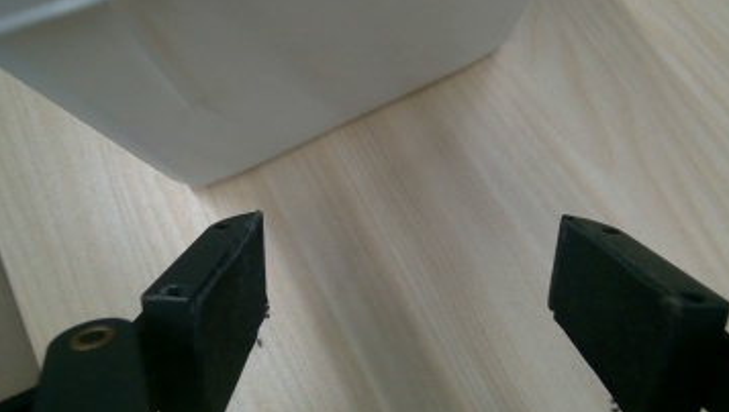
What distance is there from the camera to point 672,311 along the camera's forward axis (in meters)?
0.066

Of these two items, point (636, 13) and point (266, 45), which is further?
point (636, 13)

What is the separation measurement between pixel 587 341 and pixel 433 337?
3.51 inches

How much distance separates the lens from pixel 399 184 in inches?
7.34

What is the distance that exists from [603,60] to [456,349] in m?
0.145

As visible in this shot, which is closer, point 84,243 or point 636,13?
point 84,243

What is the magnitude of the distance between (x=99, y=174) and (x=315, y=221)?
0.309 ft

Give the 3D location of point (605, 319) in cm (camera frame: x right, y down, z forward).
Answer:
(4.5, 2.1, 8.2)

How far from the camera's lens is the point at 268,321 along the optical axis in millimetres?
173

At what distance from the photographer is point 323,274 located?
17.8 centimetres

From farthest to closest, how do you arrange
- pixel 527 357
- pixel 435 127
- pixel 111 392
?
pixel 435 127 > pixel 527 357 > pixel 111 392

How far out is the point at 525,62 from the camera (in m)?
0.200

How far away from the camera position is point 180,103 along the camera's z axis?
117 millimetres

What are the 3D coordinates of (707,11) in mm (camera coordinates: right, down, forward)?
(161, -92, 208)

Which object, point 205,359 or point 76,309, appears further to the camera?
point 76,309

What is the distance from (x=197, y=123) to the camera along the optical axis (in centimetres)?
13.0

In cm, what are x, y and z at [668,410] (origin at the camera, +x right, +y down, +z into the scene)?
(4.8, 3.3, 7.0)

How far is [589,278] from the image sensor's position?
8.8cm

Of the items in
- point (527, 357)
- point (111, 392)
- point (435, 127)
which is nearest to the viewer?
point (111, 392)

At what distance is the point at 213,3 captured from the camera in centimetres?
9.0

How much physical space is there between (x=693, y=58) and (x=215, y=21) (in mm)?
213

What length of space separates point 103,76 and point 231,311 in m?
0.059

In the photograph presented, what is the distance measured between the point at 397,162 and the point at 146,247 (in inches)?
4.29
